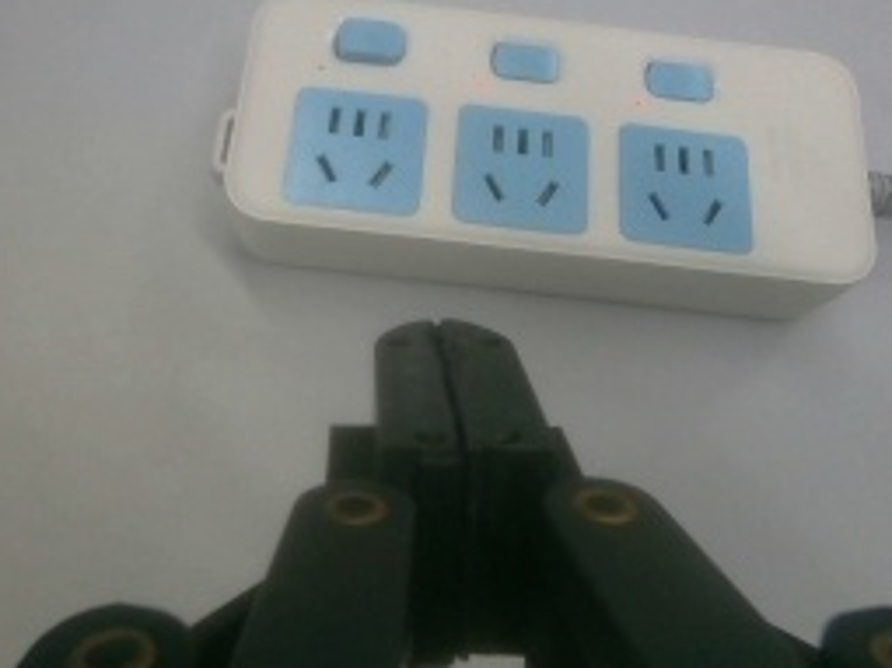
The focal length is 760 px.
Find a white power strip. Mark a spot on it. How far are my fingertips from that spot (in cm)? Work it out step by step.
Where the fingertips would meet: at (429, 376), depth ≈ 11.2 cm
White power strip: at (466, 148), depth ≈ 19.5 cm
Forward = object depth - fingertip depth = 19.5 - 11.2 = 8.3 cm
Right of the fingertips ≈ 1.6 cm
Down from the fingertips ≈ -5.4 cm
Total distance = √(forward² + right² + down²) = √(8.3² + 1.6² + (-5.4)²) = 10.0 cm
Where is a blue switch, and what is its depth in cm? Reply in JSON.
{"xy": [369, 40], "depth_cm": 20.2}
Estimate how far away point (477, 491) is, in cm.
8.2
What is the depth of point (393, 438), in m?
0.084
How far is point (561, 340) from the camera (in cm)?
21.1
